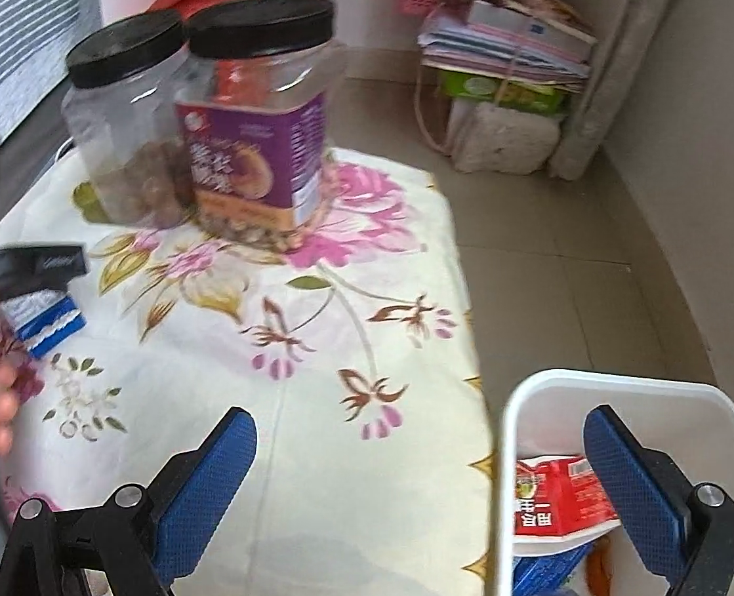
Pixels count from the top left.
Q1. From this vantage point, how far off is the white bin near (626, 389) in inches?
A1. 9.2 inches

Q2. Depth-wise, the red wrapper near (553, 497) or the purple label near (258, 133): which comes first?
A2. The purple label

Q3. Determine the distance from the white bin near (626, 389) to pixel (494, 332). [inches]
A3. 13.5 inches

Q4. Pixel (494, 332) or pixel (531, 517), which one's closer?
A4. Pixel (531, 517)

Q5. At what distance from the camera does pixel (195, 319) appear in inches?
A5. 10.0 inches

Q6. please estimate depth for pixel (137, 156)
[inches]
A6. 9.8 inches

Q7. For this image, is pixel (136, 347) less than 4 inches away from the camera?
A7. No

